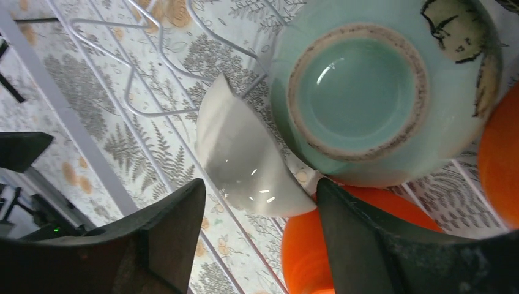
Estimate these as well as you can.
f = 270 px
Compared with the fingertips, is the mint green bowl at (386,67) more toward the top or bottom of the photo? top
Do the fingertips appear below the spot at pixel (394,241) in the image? no
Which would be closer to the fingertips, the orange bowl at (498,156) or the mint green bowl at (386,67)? the mint green bowl
